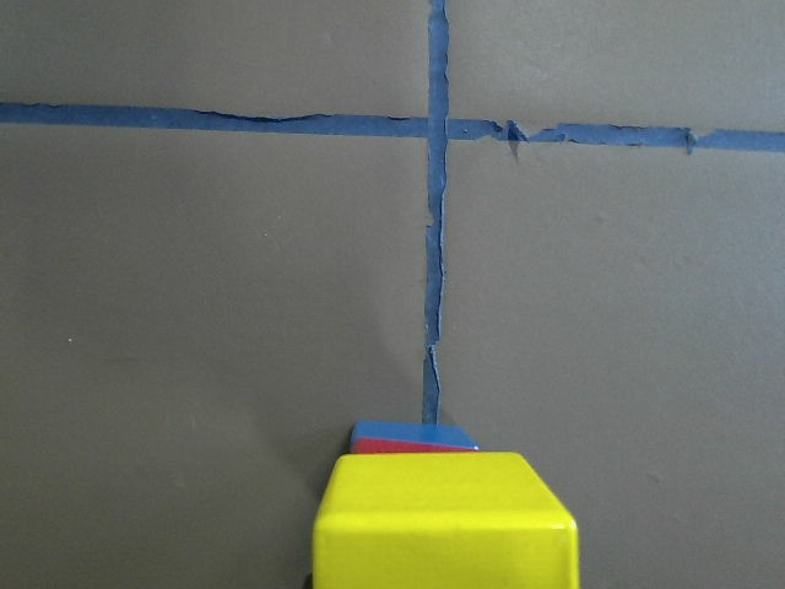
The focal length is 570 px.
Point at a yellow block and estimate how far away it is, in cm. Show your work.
Position in the image: (456, 520)
Edge pixels: (317, 520), (573, 520)
Apparent size = 573 - 317 = 256 px
Actual size ~ 5.6 cm
Depth = focal length * actual size / apparent size = 570 * 5.6 / 256 = 12.5 cm
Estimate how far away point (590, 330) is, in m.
0.274
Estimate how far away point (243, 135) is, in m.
0.272
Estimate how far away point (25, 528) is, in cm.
25.7
